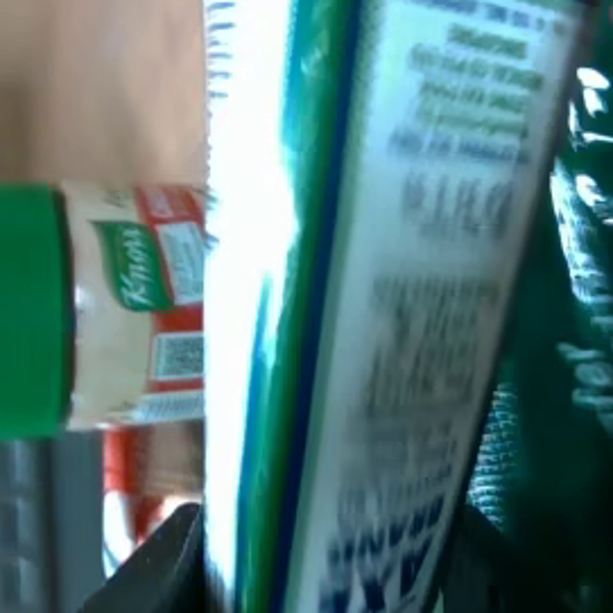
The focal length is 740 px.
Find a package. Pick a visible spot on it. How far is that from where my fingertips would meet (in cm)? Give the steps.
Where the fingertips would meet: at (328, 536), depth ≈ 9.5 cm
Package: at (78, 256), depth ≈ 16.9 cm
Ahead = object depth − fingertip depth = 16.9 − 9.5 = 7.4 cm
Right of the fingertips ≈ -5.8 cm
Down from the fingertips ≈ -3.7 cm
Total distance = √(ahead² + right² + down²) = √(7.4² + (-5.8)² + (-3.7)²) = 10.1 cm
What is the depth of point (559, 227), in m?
0.112
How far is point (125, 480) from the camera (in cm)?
25.3
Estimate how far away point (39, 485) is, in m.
0.454
